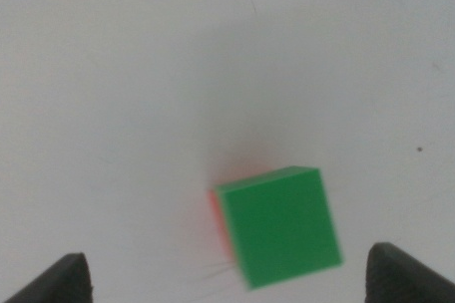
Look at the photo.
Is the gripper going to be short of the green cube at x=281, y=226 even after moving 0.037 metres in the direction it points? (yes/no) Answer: Yes.
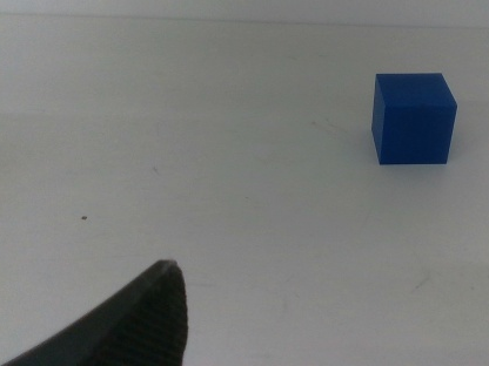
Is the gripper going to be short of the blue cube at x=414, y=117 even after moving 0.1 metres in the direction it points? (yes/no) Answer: Yes.
